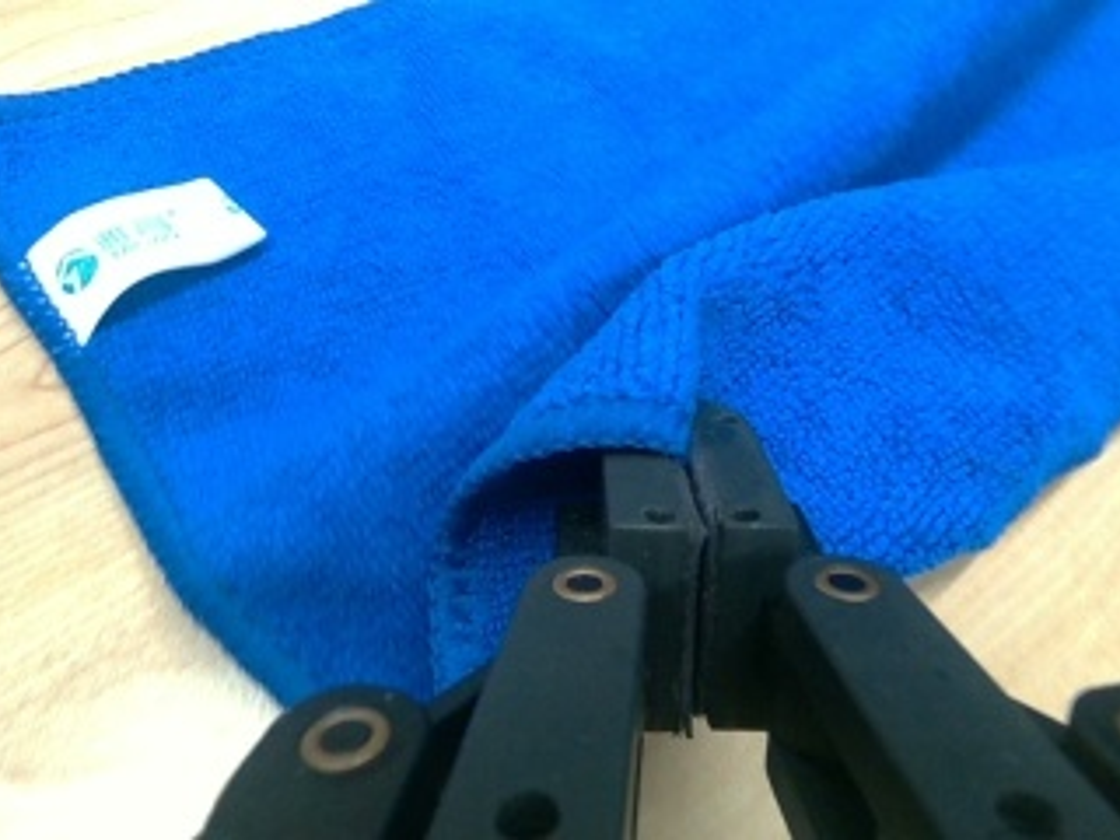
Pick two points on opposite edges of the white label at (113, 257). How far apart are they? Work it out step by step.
Physical size ≈ 3.4 cm
Endpoints: (49, 295), (224, 193)
Size in the image = √((224 - 49)² + (295 - 193)²) = 203 px
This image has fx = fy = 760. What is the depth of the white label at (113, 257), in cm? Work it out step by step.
Depth = focal length × physical size / size in the image = 760 × 3.4 / 203 = 12.7 cm
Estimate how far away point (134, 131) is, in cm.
14.3
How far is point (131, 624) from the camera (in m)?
0.105
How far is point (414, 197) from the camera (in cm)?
14.5
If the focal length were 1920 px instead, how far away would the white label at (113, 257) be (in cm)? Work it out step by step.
Depth = focal length × physical size / size in the image = 1920 × 3.4 / 203 = 32.2 cm
